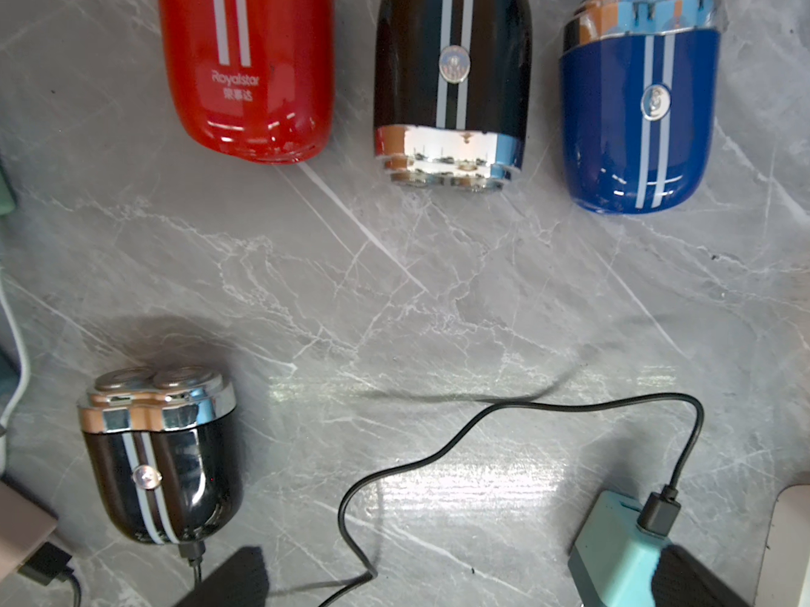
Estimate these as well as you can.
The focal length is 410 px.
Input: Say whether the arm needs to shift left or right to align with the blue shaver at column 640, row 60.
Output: right
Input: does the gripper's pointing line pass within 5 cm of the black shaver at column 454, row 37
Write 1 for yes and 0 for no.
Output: 0
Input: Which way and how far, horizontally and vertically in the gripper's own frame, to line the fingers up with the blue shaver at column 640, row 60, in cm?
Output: right by 6.0 cm and up by 10.4 cm
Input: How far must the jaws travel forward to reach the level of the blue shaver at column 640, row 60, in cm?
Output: around 10.0 cm
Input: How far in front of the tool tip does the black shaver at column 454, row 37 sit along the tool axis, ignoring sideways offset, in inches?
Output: around 3.9 in
